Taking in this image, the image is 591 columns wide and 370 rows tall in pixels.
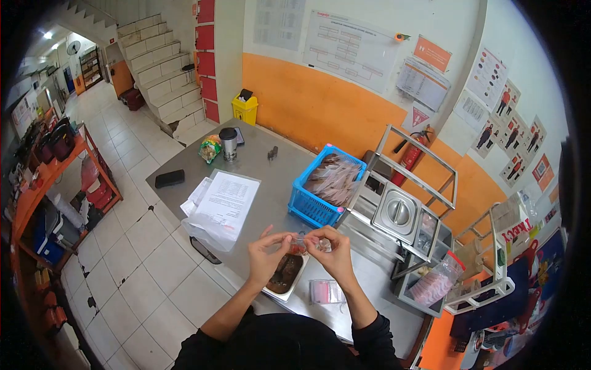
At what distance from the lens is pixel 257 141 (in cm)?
103.6

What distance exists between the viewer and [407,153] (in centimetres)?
138.8

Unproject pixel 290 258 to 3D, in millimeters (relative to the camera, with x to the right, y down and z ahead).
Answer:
(21, 259, 621)

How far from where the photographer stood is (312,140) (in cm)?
211.6

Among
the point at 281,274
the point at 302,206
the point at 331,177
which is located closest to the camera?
the point at 281,274

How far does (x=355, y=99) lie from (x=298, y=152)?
3.170 feet

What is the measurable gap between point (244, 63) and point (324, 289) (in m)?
2.48

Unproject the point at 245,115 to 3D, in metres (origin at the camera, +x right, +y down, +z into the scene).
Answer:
(-0.479, -0.836, 2.177)

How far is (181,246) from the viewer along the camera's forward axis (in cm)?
134.0

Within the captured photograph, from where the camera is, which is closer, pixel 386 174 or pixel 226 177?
pixel 226 177

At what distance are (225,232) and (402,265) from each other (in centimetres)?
74.1

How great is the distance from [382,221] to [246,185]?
0.58 meters

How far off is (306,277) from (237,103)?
6.990 feet

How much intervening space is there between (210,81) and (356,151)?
178.9 cm

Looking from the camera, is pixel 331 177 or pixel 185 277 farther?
pixel 185 277

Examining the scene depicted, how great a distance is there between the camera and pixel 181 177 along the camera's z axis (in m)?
0.82

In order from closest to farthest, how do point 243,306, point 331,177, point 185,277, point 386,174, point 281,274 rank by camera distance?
point 243,306
point 281,274
point 331,177
point 185,277
point 386,174

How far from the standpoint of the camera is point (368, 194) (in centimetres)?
88.9

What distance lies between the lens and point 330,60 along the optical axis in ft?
4.70

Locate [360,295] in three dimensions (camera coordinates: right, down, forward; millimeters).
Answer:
(151, 221, 306)

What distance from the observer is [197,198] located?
766mm

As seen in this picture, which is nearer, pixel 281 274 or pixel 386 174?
pixel 281 274

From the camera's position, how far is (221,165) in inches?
36.16
